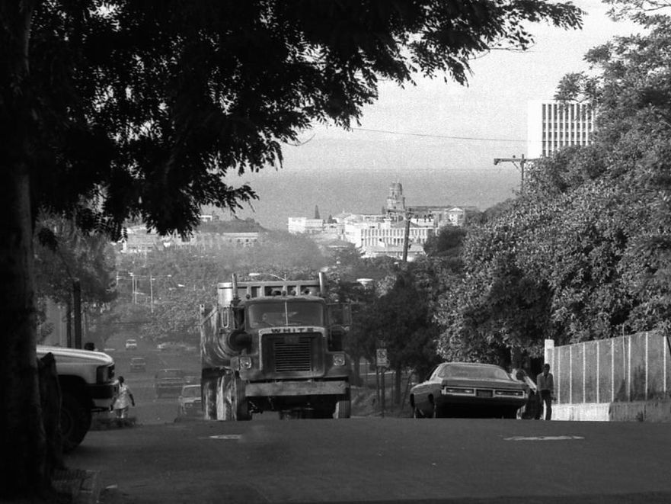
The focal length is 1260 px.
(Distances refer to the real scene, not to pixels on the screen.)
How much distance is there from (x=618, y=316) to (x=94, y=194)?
26.8 meters

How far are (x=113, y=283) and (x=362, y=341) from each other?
24547 mm

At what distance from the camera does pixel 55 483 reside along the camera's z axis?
35.4 ft

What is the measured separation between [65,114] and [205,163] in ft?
4.85

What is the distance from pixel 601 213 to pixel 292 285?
9.55 meters

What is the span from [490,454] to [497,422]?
645 centimetres

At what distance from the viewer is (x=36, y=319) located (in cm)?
1012

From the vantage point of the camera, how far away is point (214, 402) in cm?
3380

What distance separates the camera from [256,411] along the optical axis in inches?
1161

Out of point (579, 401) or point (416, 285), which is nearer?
point (579, 401)

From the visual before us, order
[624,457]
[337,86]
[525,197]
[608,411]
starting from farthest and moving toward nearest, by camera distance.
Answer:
[525,197] > [608,411] > [624,457] > [337,86]

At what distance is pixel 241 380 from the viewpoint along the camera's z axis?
2842 centimetres

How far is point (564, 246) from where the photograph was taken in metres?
36.8

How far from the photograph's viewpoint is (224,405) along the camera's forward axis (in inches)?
1234

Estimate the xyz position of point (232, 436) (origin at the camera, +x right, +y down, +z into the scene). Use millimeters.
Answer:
(-1451, 2601, 17854)

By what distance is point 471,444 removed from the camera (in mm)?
15544

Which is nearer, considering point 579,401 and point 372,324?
point 579,401

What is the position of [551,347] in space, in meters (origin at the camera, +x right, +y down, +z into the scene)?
(6.87, 3.04, 40.27)

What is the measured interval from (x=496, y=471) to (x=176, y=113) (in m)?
4.68

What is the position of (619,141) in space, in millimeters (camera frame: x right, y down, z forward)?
(7520, -2923, 33420)

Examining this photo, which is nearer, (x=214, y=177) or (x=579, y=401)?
(x=214, y=177)

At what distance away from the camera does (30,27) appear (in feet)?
34.3

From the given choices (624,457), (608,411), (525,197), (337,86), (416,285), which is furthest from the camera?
(416,285)
